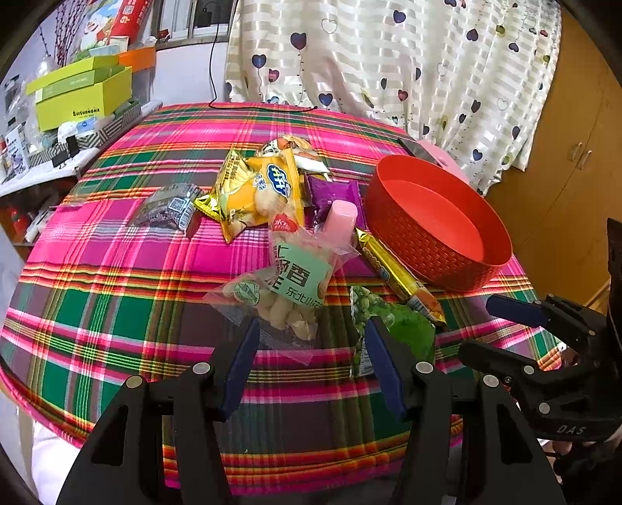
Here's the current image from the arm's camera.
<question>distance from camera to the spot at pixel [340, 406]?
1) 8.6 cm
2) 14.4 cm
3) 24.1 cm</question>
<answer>2</answer>
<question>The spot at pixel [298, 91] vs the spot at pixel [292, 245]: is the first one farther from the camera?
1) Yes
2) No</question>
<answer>1</answer>
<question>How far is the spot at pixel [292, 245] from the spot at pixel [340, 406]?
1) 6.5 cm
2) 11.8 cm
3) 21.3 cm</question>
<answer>2</answer>
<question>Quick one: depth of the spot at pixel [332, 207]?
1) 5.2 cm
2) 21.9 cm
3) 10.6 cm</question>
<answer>2</answer>
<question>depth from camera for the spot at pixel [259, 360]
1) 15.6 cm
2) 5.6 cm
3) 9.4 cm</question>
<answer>1</answer>
